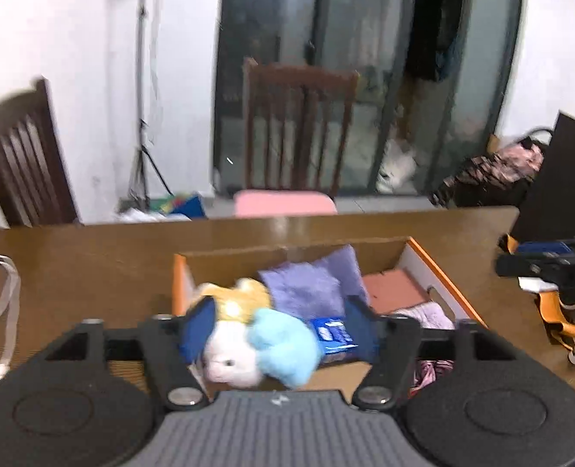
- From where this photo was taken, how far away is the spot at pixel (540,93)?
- roughly 71.6 in
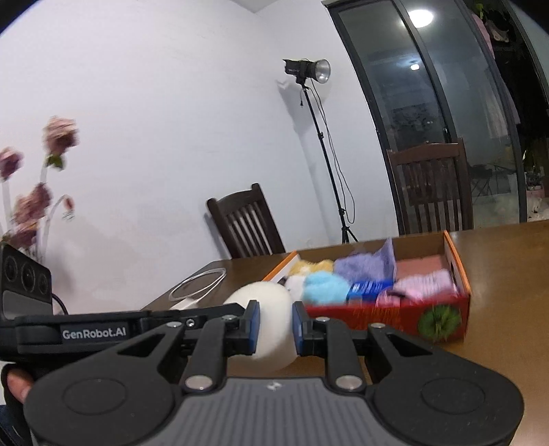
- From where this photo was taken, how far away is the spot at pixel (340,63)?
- roughly 60.0 in
